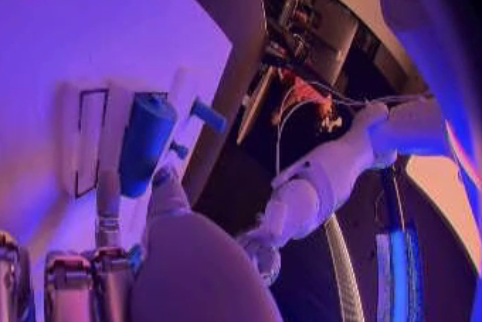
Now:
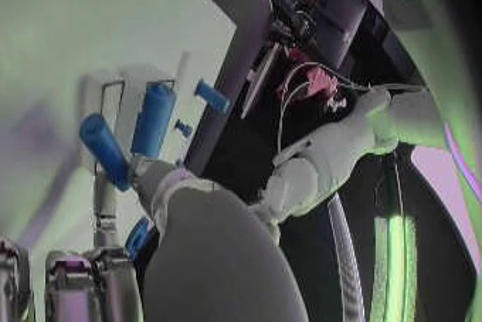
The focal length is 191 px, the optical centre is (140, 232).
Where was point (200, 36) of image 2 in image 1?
[195, 50]
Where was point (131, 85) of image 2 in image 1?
[116, 95]
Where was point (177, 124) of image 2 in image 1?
[172, 144]
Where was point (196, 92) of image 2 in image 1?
[192, 112]
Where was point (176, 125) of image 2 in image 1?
[171, 146]
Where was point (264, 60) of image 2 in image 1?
[259, 84]
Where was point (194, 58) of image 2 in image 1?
[190, 74]
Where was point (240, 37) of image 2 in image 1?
[236, 56]
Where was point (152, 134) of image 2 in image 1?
[141, 151]
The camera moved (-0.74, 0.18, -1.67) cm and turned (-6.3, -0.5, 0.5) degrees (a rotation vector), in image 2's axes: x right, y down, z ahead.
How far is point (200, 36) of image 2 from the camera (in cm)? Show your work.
Same point in image 1: (195, 50)
Lens distortion: too large to triangulate
Estimated depth: about 15.1 cm
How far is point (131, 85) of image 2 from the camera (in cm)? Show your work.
Same point in image 1: (116, 95)
Lens distortion: too large to triangulate
Estimated depth: about 10.2 cm
